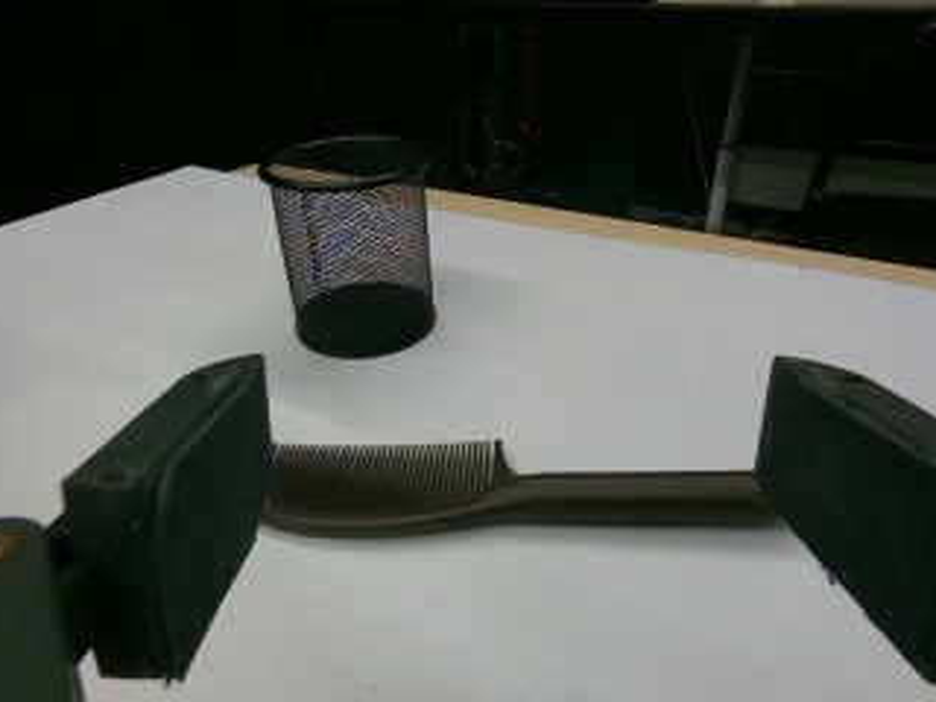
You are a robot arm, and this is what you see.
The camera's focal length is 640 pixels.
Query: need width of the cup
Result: About 3.0 in
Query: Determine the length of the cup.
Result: About 4.9 in
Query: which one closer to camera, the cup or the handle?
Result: The handle
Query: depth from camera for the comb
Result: About 9.8 in
